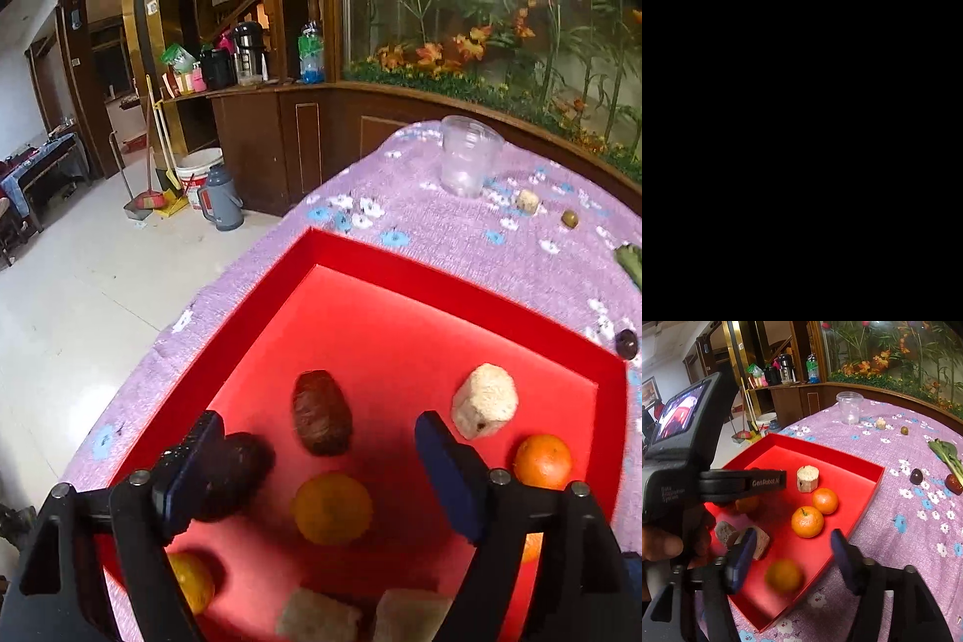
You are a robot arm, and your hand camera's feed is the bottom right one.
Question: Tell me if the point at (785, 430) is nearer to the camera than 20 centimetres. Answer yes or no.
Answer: no

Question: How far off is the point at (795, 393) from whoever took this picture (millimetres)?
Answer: The point at (795, 393) has a depth from the camera of 1336 millimetres.

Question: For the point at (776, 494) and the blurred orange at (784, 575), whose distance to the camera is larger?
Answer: Between the point at (776, 494) and the blurred orange at (784, 575), the object deeper in the scene is the point at (776, 494).

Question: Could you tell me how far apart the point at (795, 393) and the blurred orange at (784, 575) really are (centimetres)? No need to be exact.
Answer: The point at (795, 393) and the blurred orange at (784, 575) are 156 centimetres apart.

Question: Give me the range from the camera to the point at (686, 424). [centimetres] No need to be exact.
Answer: The point at (686, 424) has a depth from the camera of 7 centimetres.

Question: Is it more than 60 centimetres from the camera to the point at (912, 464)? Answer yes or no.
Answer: no

